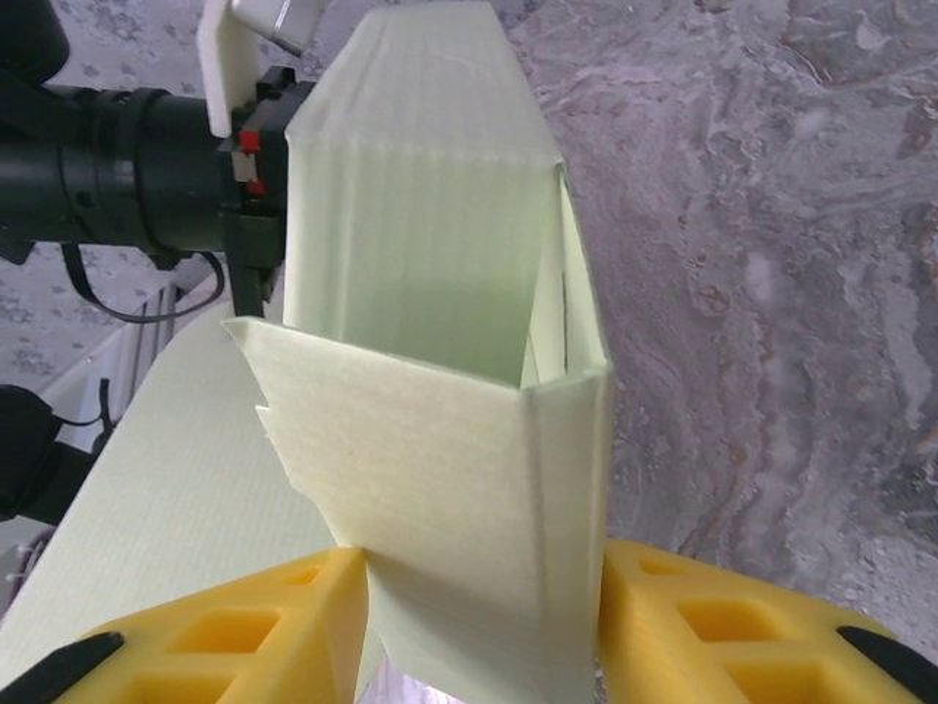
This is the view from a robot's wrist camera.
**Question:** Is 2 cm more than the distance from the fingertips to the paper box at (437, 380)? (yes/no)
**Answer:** No.

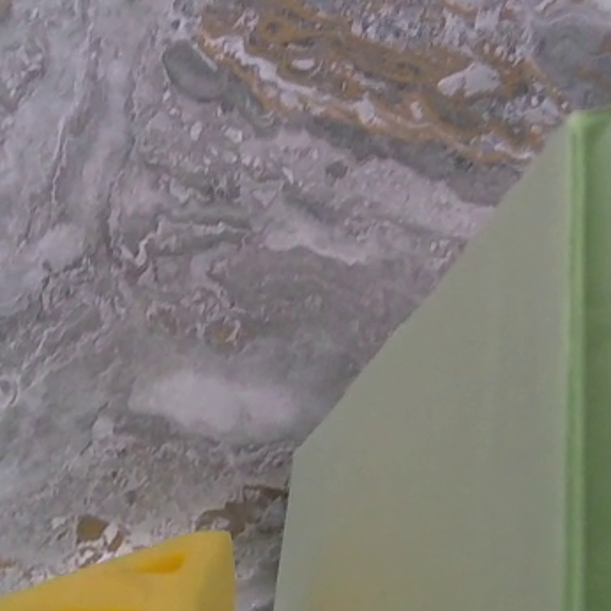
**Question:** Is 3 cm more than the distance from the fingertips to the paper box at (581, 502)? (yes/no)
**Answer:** No.

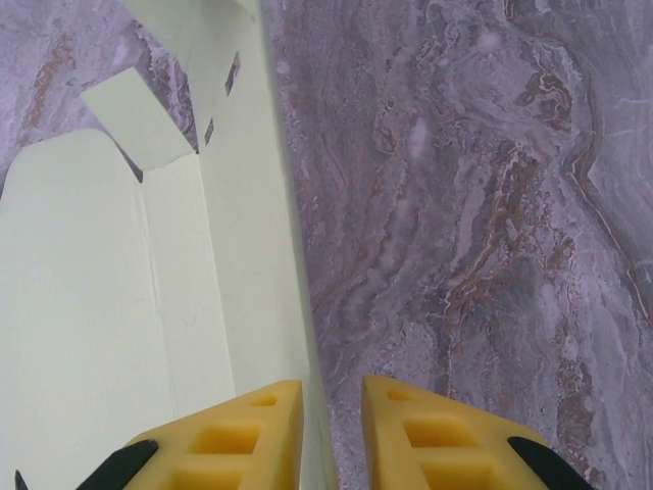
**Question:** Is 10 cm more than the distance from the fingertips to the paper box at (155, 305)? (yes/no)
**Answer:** No.

